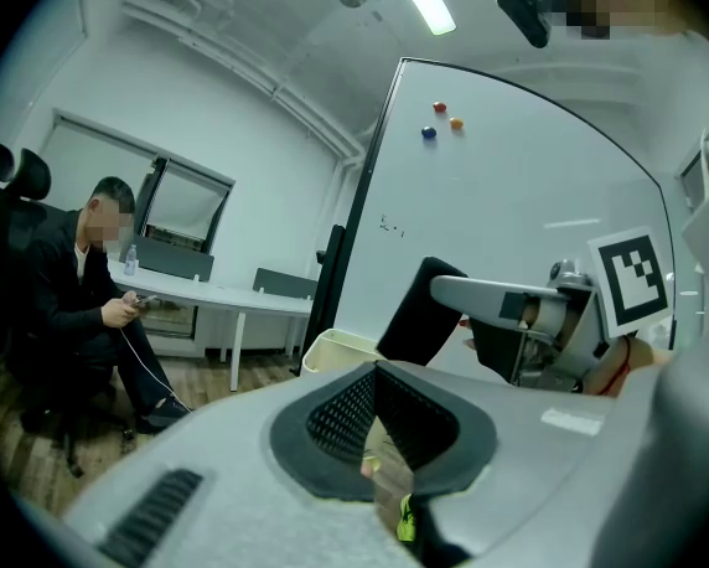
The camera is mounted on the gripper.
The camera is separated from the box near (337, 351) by 10 inches.
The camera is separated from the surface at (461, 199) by 11 inches.
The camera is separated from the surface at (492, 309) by 5 inches.
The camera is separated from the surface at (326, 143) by 82 inches.
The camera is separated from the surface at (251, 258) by 74 inches.
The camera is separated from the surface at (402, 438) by 3 inches.
